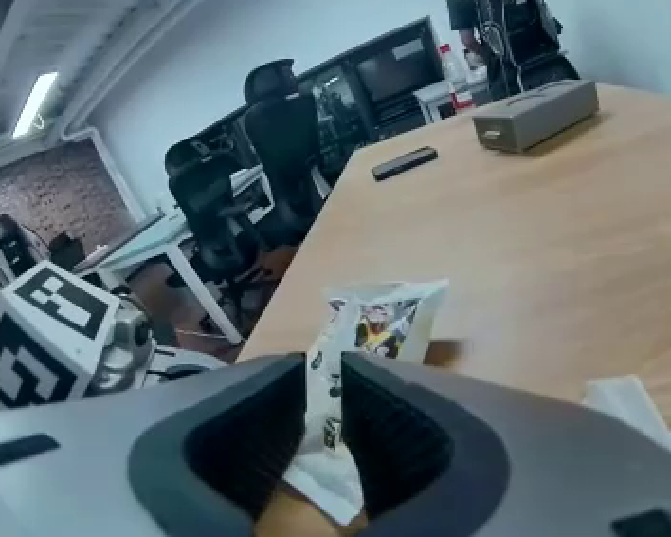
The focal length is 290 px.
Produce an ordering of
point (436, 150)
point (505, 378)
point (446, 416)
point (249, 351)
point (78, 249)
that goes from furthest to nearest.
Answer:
point (78, 249), point (436, 150), point (249, 351), point (505, 378), point (446, 416)

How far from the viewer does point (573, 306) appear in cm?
19.1

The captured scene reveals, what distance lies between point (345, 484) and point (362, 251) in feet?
0.958

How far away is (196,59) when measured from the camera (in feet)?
8.075

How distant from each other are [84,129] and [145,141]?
41.29 inches

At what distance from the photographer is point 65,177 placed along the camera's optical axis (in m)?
2.956

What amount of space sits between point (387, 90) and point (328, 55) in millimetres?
788

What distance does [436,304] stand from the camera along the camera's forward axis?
0.711 feet

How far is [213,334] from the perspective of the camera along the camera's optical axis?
71.71 inches

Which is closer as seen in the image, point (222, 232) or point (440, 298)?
point (440, 298)

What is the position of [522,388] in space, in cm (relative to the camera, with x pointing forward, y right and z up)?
(16.9, 12.1, -8.1)

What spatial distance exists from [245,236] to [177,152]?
2.013 feet

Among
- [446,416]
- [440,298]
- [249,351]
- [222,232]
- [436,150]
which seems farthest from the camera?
[222,232]

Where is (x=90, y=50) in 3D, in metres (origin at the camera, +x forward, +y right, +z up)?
(2.032, -2.848, 2.392)

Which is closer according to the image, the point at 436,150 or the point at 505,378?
the point at 505,378

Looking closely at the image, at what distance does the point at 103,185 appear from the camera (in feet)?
11.330

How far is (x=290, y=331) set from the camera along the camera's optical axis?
0.323 meters

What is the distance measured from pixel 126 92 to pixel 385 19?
339.4cm

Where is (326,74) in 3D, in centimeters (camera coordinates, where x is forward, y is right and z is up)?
(261.6, -7.5, 204.7)

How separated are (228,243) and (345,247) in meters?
1.325

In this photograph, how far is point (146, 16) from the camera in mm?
1771

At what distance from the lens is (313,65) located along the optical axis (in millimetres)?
2390

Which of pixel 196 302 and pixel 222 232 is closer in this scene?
pixel 222 232
